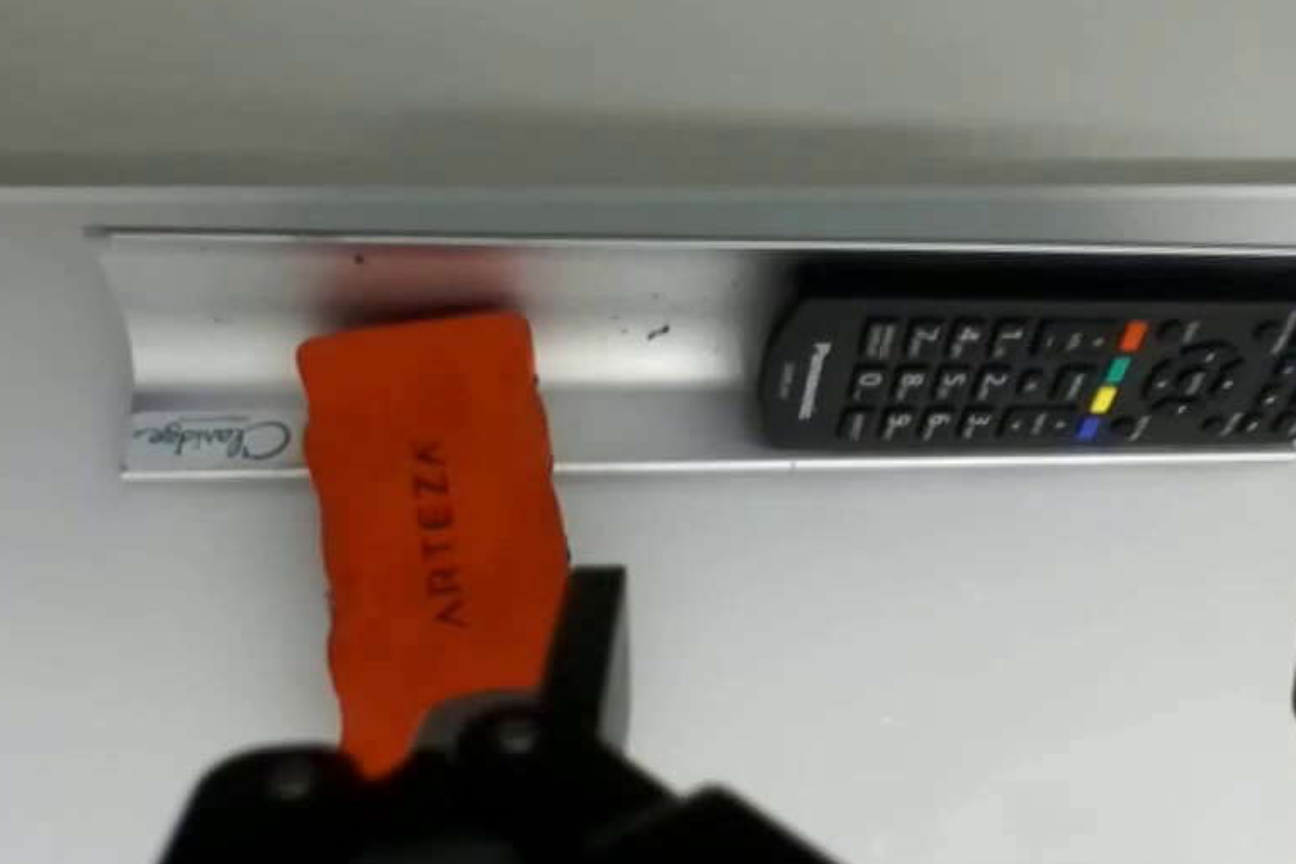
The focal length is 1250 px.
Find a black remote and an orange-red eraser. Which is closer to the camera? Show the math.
Black remote: pixel (1074, 367), depth ≈ 31.4 cm
Orange-red eraser: pixel (437, 503), depth ≈ 26.0 cm
Depths: 26.0 < 31.4
Answer: orange-red eraser
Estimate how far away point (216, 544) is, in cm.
31.1
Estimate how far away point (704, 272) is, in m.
0.303
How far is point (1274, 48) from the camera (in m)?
0.306
